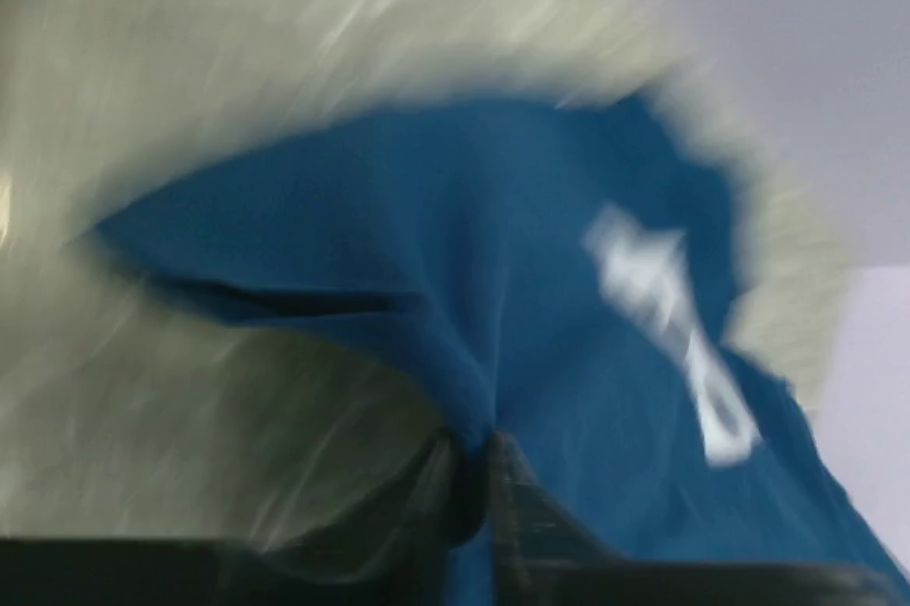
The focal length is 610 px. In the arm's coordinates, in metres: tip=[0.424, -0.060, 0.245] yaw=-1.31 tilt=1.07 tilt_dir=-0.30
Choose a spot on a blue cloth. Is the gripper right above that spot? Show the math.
Blue cloth: pixel (421, 237)
Where the gripper would land: (192, 387)
Gap right in the image ~ 0.070 m
Gap up in the image ~ 0.071 m
Image right, in the arm's axes = (cos(yaw), sin(yaw)) = (cos(-1.31), sin(-1.31)) = (0.258, -0.966)
Image up, in the arm's axes = (-sin(yaw), cos(yaw)) = (0.966, 0.258)
Move = gap right * image right + gap up * image up = 0.070 * (0.258, -0.966) + 0.071 * (0.966, 0.258) = (0.087, -0.049) m
Target = tip + move = (0.424, -0.060) + (0.087, -0.049) = (0.511, -0.109) m
Distance to move = sqrt(0.087**2 + (-0.049)**2) = 0.100 m
Lined up (within 0.02 m)? 0.100 >= 0.02, so no
